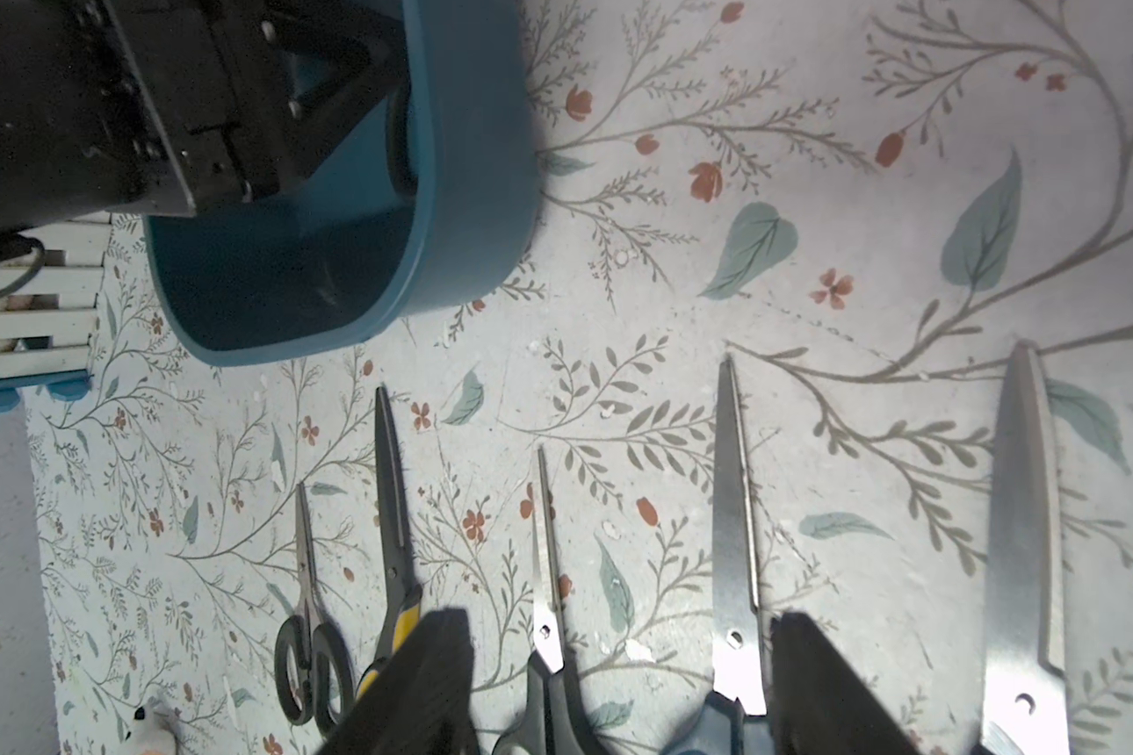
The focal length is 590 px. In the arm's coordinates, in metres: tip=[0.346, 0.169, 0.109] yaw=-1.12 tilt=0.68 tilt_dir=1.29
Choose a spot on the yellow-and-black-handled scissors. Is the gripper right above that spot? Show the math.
Yellow-and-black-handled scissors: at (407, 593)
Going straight down, the gripper lands at: (785, 484)
Error right in the image ≈ -0.165 m
Error up in the image ≈ -0.070 m
Image right, in the arm's axes = (cos(yaw), sin(yaw)) = (cos(-1.12), sin(-1.12)) = (0.436, -0.900)
Image up, in the arm's axes = (-sin(yaw), cos(yaw)) = (0.900, 0.436)
Move = error right × image right + error up × image up = -0.165 × (0.436, -0.900) + (-0.070) × (0.900, 0.436) = (-0.135, 0.118) m
New position = tip + move = (0.346, 0.169) + (-0.135, 0.118) = (0.211, 0.287) m
Length of the move = √((-0.135)² + 0.118²) = 0.179 m
Lined up (within 0.02 m)? 0.179 ≥ 0.02, so no
